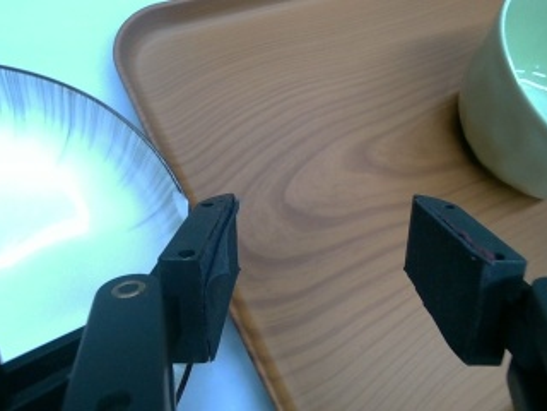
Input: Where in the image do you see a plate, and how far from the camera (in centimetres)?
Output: (19,197), 16 cm
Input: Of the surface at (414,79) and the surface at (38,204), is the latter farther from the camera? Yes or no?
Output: No
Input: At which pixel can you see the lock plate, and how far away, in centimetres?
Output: This photo doesn't show any lock plate.
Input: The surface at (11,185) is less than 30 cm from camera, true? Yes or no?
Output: Yes
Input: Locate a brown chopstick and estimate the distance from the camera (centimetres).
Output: There isn't a brown chopstick in this view.
